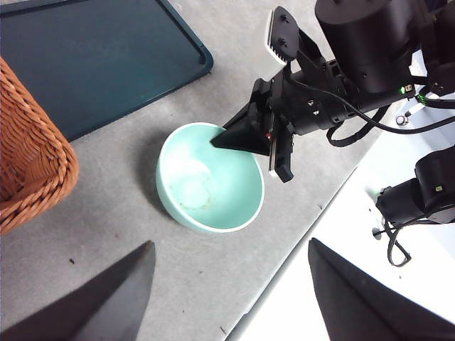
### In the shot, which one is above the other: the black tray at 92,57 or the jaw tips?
The black tray at 92,57.

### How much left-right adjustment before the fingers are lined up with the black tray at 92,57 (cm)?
Left 16.2 centimeters.

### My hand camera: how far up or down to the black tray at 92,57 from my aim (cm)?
Up 6.2 centimeters.

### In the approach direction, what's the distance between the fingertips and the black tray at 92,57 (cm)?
About 29.1 centimeters.

